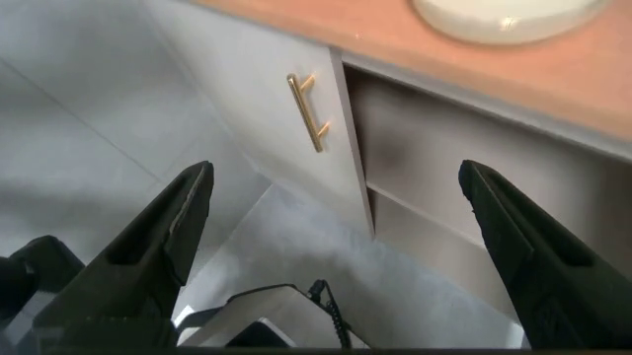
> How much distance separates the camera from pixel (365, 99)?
669mm
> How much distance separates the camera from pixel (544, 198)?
503mm
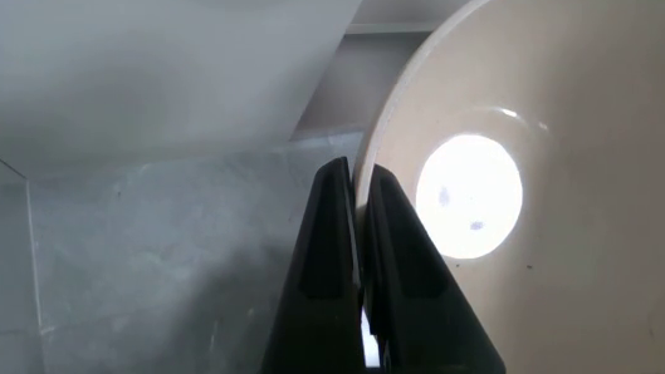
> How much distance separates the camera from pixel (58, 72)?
361mm
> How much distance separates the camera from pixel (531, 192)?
179mm
